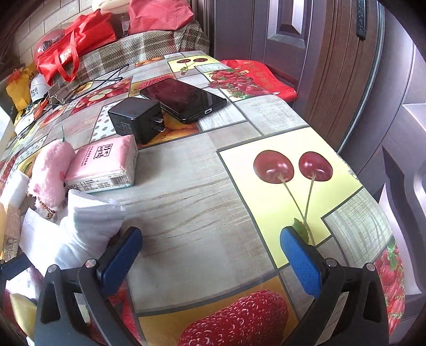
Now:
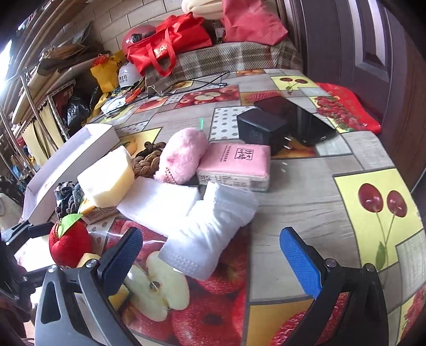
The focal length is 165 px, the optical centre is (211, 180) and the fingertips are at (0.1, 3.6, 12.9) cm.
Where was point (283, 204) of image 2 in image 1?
[150, 198]
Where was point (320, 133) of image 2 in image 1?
[205, 107]
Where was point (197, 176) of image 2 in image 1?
[68, 187]
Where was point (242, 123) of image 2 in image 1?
[113, 116]
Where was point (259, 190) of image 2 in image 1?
[124, 186]
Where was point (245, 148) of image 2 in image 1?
[105, 145]
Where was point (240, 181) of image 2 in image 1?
[102, 182]
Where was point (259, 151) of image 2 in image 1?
[118, 143]
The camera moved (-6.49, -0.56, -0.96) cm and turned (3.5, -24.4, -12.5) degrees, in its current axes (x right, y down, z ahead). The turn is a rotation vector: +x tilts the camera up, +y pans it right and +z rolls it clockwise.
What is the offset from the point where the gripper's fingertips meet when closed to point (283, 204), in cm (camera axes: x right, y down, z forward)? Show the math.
Match in image 1: (150, 198)
Lens distortion: too large to triangulate
Estimated depth ≈ 15.0 cm
Right of the camera ≈ 7.1 cm
Down from the camera ≈ 2.4 cm
From the fingertips = (right, down, depth) − fingertips = (7.1, 2.4, 15.0) − (0.1, 3.6, 12.9) = (7.0, -1.2, 2.1) cm
Between the fingers? no
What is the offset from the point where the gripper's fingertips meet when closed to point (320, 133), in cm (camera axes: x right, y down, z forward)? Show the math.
Match in image 1: (205, 107)
Lens distortion: too large to triangulate
Estimated depth ≈ 19.2 cm
Right of the camera ≈ 15.7 cm
Down from the camera ≈ -6.8 cm
From the fingertips = (right, down, depth) − fingertips = (15.7, -6.8, 19.2) − (0.1, 3.6, 12.9) = (15.6, -10.4, 6.3) cm
Between the fingers? no
